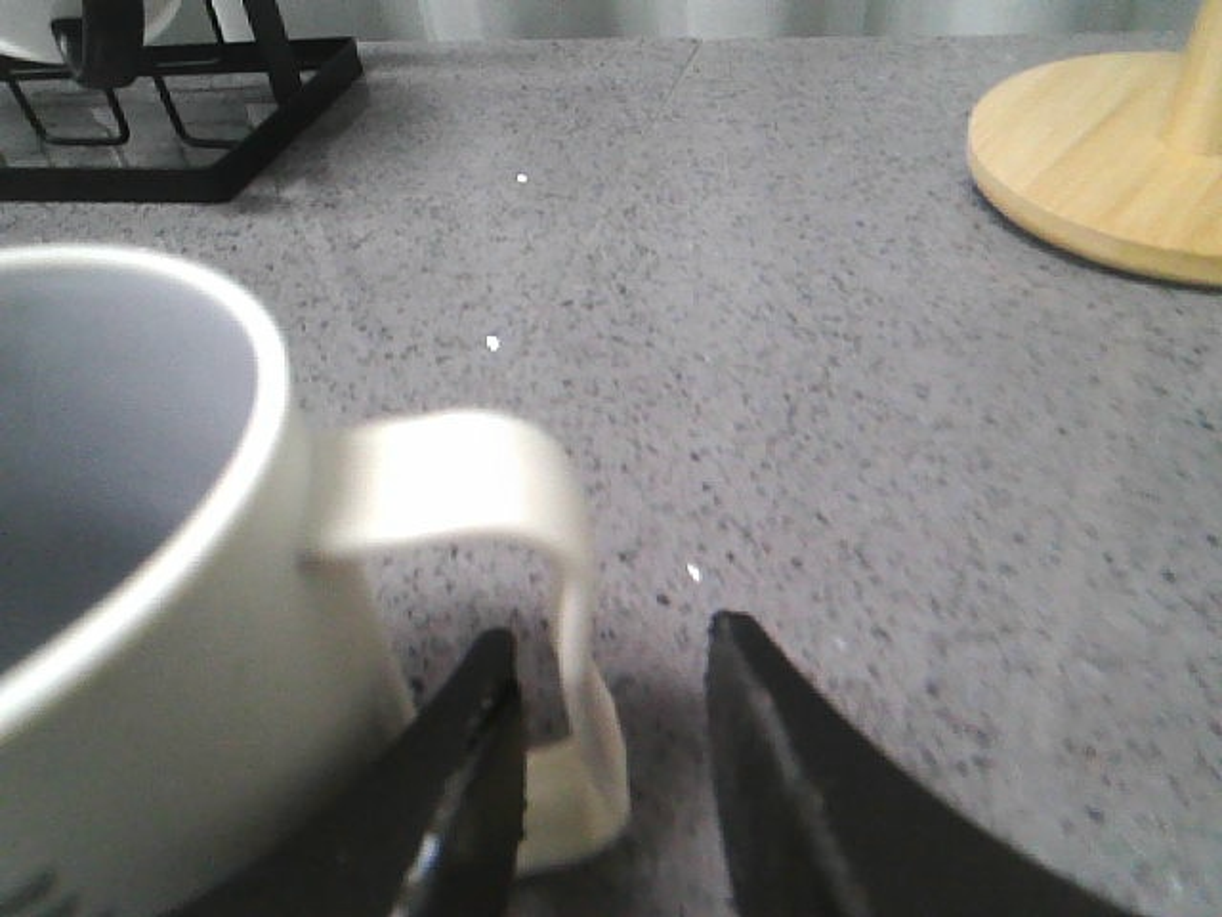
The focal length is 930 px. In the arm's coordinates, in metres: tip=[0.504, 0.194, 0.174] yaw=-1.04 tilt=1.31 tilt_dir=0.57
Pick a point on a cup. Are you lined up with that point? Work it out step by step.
Cup: at (201, 679)
Where the gripper would land if it went straight down: (652, 788)
Offset right in the image ≈ -0.017 m
Offset up in the image ≈ -0.037 m (measured in the arm's xy plane; from this camera angle, the point appears above the landing spot)
Image right, in the arm's axes = (cos(yaw), sin(yaw)) = (cos(-1.04), sin(-1.04)) = (0.506, -0.862)
Image up, in the arm's axes = (-sin(yaw), cos(yaw)) = (0.862, 0.506)
Move = offset right × image right + offset up × image up = -0.017 × (0.506, -0.862) + (-0.037) × (0.862, 0.506) = (-0.040, -0.004) m
New position = tip + move = (0.504, 0.194) + (-0.040, -0.004) = (0.464, 0.190) m
Distance to move = √((-0.040)² + (-0.004)²) = 0.040 m
Lined up (within 0.02 m)? 0.040 ≥ 0.02, so no
